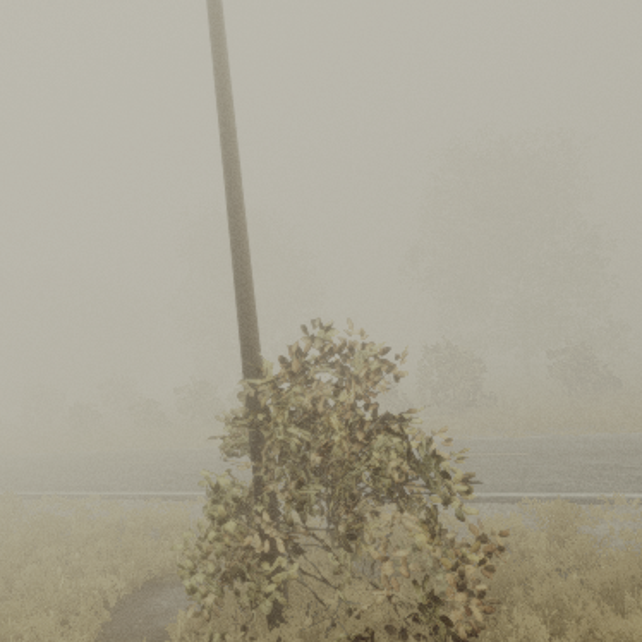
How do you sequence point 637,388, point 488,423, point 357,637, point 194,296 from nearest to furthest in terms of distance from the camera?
point 357,637
point 488,423
point 637,388
point 194,296

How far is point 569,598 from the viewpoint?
23.5 feet

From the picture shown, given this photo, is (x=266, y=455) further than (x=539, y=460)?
No

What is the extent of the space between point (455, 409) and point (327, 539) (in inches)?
729

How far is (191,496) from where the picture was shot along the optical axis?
14.3 m

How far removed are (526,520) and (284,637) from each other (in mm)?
5918

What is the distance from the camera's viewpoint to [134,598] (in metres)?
9.08

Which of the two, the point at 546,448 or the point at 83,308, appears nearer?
the point at 546,448

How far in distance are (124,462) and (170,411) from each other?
23.4 m

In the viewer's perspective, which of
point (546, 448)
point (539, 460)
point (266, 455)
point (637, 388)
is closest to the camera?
point (266, 455)

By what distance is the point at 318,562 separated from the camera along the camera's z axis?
30.3 ft

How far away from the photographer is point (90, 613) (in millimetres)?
7534

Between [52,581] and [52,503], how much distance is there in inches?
288

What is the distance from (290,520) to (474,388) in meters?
23.0

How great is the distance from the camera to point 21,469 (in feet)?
65.1

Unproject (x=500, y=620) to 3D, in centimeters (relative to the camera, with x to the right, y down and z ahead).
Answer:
(194, 327, 689)

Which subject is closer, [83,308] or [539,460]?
[539,460]

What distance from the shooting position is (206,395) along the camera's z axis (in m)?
29.4
